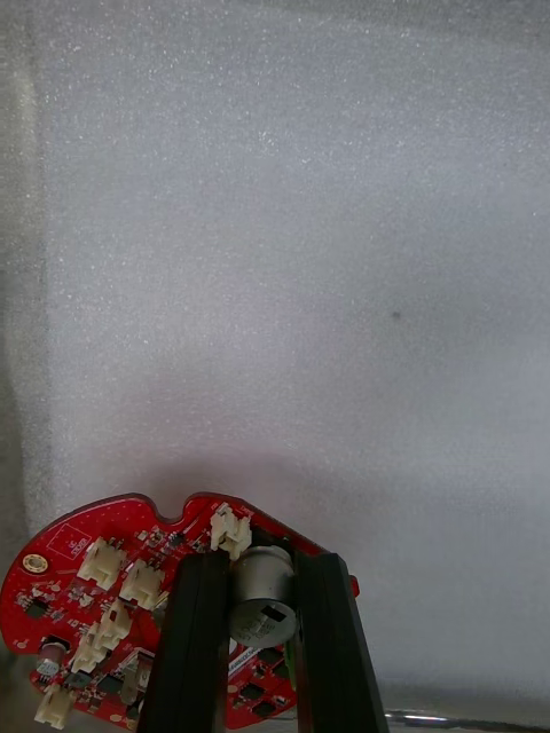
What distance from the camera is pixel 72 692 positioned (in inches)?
4.59

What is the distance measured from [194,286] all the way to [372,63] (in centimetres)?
6.9

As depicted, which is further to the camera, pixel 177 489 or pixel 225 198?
pixel 177 489

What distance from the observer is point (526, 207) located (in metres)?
0.116

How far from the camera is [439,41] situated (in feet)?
0.341

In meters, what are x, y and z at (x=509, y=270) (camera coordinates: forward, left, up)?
(0.121, -0.066, 0.023)

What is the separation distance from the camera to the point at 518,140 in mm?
111

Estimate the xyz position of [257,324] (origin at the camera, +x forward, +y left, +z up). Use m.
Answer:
(0.125, 0.002, 0.009)

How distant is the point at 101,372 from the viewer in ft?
0.423

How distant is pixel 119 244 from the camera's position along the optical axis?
118 millimetres

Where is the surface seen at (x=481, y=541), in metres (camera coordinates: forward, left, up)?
(0.149, -0.073, -0.062)

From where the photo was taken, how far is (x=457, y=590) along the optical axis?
15.5cm

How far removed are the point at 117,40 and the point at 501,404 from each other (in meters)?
0.140

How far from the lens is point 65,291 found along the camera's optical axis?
0.121 metres

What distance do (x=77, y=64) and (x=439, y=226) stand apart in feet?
0.318

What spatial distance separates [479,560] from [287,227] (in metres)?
0.128

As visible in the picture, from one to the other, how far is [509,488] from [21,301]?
15.7cm

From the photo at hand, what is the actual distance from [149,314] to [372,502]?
0.296ft

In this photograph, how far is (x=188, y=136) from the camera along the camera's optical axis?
110 mm

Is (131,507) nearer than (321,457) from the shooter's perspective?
Yes
